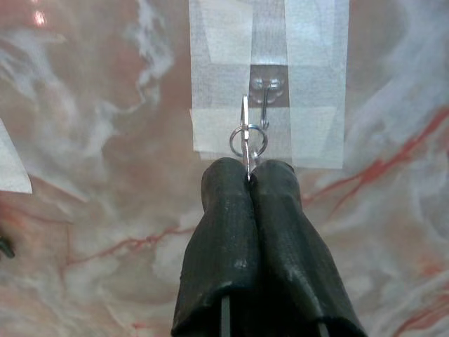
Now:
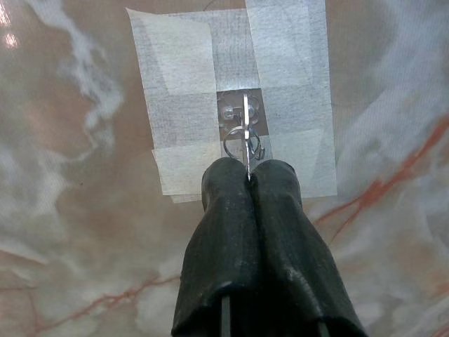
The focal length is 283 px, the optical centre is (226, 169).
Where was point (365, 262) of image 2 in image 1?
[361, 236]
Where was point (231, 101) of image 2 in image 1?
[262, 74]
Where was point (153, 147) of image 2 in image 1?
[191, 107]
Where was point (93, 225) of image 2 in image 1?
[130, 171]
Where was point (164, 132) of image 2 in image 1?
[202, 95]
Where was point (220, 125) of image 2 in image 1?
[250, 94]
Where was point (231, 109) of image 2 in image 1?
[260, 81]
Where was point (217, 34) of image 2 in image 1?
[257, 15]
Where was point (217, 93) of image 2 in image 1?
[251, 65]
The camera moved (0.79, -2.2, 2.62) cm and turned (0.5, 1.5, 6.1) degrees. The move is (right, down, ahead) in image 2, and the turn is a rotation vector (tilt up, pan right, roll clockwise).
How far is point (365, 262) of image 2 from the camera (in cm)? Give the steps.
Same point in image 1: (361, 236)
Lens distortion: small
With the camera's turn undone = (361, 236) rotated by (-0.5, -1.5, -6.1) degrees = (359, 224)
Disparity in y = 224 - 262 = -38 px
Pixels from centre = 224 - 169 = 55 px
Depth = (focal length * move down - pixels from centre * move ahead) / disparity = (283 * (-2.2) - 55 * 2.62) / (-38) = (-622.6 - 144.1) / (-38) = -766.7 / (-38) = 20.2 cm
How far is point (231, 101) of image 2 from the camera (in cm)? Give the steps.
Same point in image 1: (262, 74)
Lens distortion: small
With the camera's turn undone = (262, 74) rotated by (-0.5, -1.5, -6.1) degrees = (244, 74)
Disparity in y = 74 - 101 = -27 px
Pixels from centre = 74 - 169 = -95 px
Depth = (focal length * move down - pixels from centre * move ahead) / disparity = (283 * (-2.2) - (-95) * 2.62) / (-27) = (-622.6 - (-248.9)) / (-27) = -373.7 / (-27) = 13.8 cm
